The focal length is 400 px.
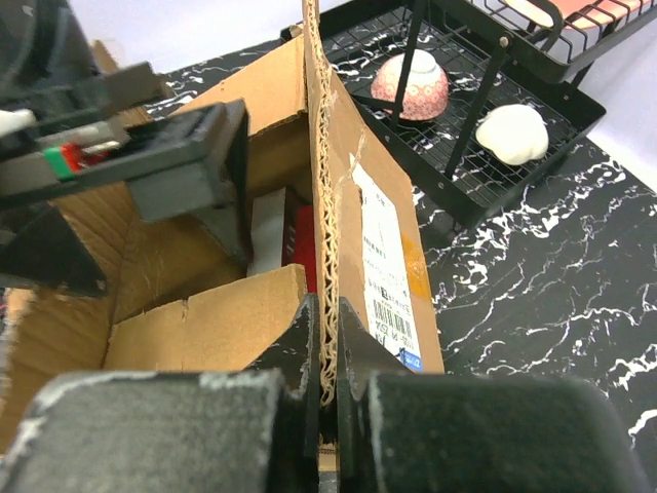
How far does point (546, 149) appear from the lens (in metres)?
0.555

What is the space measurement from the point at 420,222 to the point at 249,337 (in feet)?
1.281

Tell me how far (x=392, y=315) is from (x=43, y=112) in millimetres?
141

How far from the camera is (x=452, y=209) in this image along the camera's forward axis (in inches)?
19.73

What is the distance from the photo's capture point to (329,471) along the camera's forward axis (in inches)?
4.49

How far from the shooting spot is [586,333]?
463mm

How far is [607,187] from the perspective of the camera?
1.900ft

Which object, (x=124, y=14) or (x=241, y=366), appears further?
(x=124, y=14)

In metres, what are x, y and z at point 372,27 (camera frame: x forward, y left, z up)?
(0.729, -0.072, 0.408)

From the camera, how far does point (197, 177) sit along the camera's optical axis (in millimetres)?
148

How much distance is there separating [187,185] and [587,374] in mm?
472

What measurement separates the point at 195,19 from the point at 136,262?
1.819ft

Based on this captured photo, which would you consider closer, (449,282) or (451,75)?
(449,282)

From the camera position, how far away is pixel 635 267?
51.2 centimetres

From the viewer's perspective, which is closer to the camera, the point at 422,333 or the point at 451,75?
the point at 422,333

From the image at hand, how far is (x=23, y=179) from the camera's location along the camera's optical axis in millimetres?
134

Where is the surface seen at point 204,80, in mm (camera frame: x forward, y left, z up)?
(637, 204, 271)

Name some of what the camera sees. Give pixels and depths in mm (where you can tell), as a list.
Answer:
- white shipping label (385, 269): 170 mm
- cardboard wall (326, 205)
